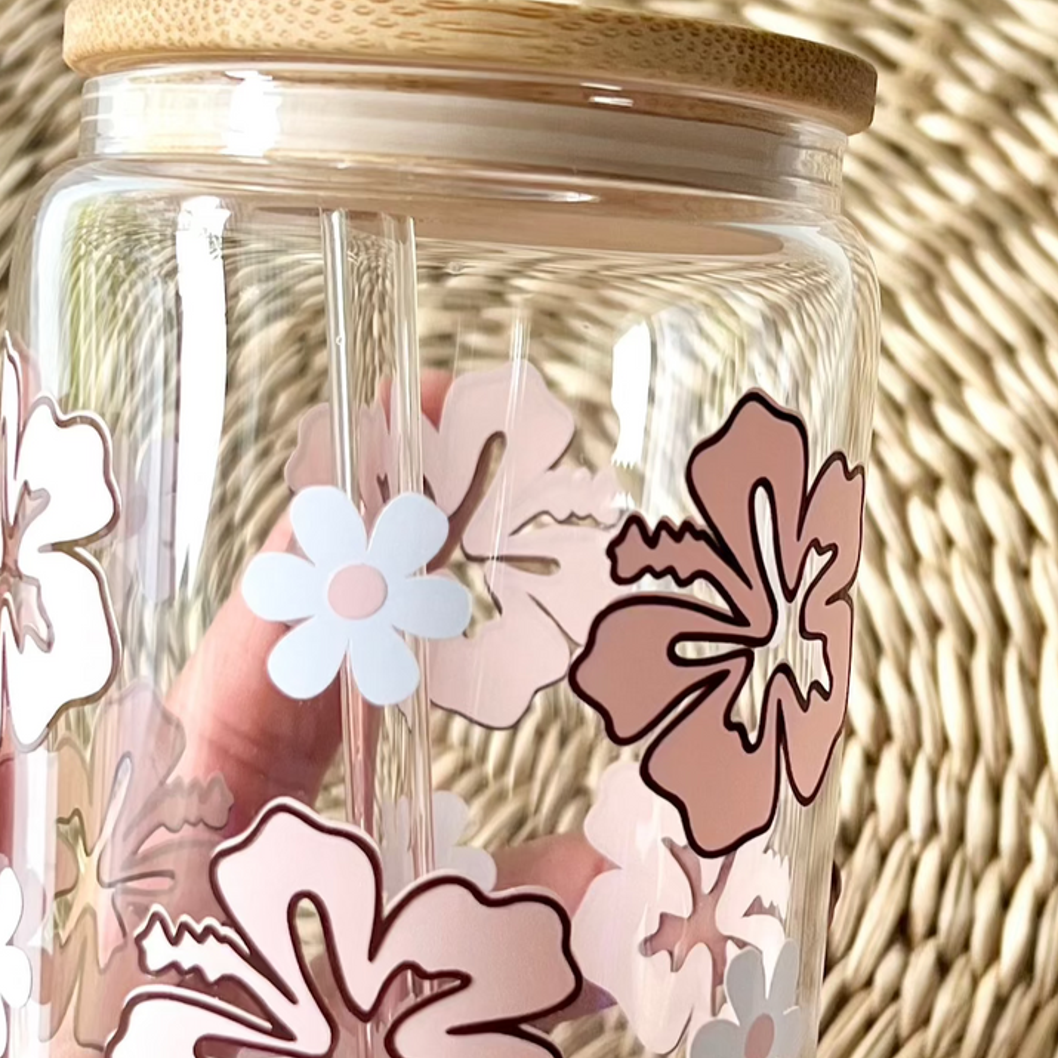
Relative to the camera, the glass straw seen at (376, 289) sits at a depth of 345mm.
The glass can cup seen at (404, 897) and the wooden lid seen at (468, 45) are 70mm apart.
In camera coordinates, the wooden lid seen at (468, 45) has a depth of 327mm.
